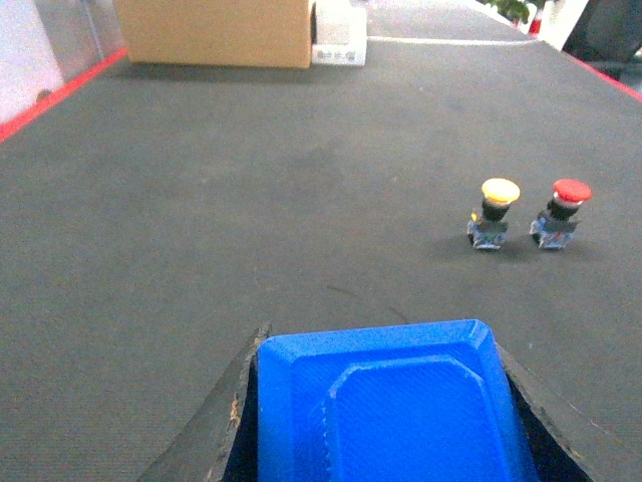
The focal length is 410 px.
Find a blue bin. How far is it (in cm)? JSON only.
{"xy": [391, 404], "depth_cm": 6.7}
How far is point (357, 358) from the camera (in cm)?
7.1
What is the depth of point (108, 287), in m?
0.424
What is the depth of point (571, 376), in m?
0.354
